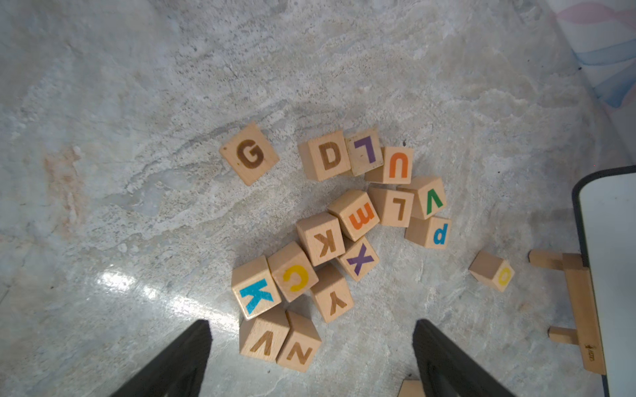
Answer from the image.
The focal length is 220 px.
Input: If paint floods the photo upward from the bottom, does the wooden block at <248, 152> stay clear of it longer than the light-wood letter block at <303, 341>?
Output: yes
Input: Relative to the wooden block at <248, 152>, is a rightward gripper move in the camera view a move away from or toward it?
Output: away from
